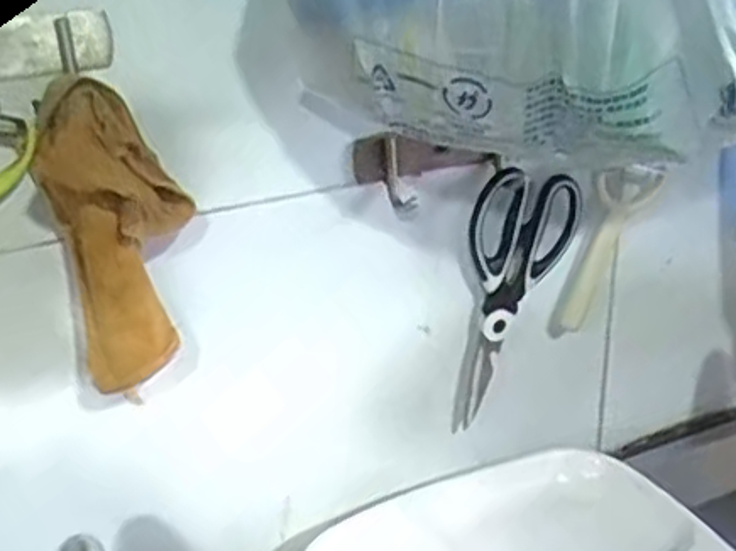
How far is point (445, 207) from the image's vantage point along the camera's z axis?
640 millimetres

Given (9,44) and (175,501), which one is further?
(175,501)

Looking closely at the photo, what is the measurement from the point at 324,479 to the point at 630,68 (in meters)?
0.393

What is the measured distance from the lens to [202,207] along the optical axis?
0.580m

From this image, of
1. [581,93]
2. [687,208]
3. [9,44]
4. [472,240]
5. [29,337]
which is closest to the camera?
[581,93]

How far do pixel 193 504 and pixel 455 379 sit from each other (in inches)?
8.02

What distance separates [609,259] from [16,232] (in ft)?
1.385

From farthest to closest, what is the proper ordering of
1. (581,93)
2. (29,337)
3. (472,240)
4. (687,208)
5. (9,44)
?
(687,208) → (472,240) → (29,337) → (9,44) → (581,93)

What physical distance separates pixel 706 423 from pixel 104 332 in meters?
0.529

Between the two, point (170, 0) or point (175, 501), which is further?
point (175, 501)

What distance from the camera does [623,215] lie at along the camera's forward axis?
694mm

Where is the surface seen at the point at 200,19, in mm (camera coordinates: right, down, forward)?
(-91, -139, 526)

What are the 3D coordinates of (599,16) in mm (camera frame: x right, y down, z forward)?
(99, -111, 407)

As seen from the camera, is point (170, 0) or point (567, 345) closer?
point (170, 0)

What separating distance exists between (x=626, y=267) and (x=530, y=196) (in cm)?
13.9

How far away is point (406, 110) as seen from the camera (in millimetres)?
470

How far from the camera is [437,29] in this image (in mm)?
431

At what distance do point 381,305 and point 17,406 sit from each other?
237mm

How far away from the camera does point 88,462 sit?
616mm

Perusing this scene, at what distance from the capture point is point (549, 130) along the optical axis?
455 mm

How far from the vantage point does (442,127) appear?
46.8 cm

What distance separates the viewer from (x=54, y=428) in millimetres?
592

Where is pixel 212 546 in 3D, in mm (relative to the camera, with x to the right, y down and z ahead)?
(-109, 190, 677)
